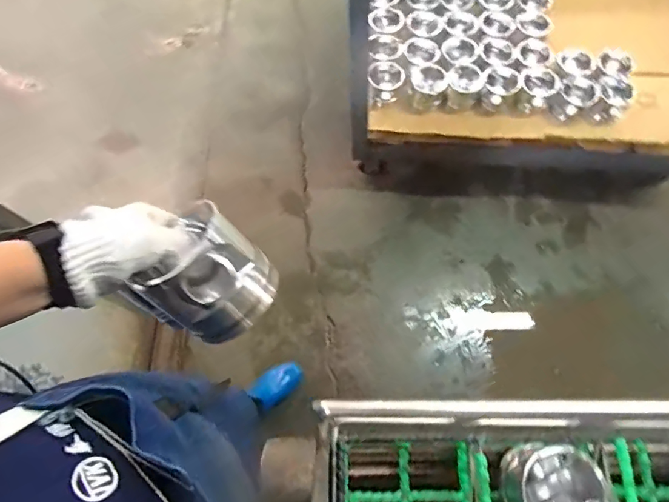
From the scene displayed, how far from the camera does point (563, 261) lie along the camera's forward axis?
4.556 feet

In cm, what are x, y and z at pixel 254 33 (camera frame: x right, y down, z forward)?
(-31.2, -85.8, 175.1)

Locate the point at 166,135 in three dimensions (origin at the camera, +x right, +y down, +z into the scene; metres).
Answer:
(-0.665, -0.459, 1.788)

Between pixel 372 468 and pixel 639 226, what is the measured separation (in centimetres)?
120.3

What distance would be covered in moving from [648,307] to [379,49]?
45.46 inches

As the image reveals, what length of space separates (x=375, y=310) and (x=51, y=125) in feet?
4.635

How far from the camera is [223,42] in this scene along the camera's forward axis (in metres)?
1.785

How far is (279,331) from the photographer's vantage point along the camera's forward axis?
1.319 meters

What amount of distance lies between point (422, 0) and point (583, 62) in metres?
0.481

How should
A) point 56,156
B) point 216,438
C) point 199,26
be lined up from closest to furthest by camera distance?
point 216,438 → point 56,156 → point 199,26

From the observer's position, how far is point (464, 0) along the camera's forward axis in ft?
4.149

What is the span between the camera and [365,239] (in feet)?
4.756

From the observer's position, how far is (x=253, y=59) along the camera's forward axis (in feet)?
5.789

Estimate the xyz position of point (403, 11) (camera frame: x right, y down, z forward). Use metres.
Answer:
(0.199, -0.686, 1.255)

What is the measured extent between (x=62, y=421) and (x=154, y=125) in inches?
70.07

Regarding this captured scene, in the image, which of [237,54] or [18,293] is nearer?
[18,293]

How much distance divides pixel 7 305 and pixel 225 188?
1.164 meters

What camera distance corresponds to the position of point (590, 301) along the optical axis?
1360 mm

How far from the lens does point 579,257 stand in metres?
1.384

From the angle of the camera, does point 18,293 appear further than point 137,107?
No

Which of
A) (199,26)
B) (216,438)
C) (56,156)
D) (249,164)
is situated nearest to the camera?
(216,438)

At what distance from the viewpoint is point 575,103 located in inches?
44.77
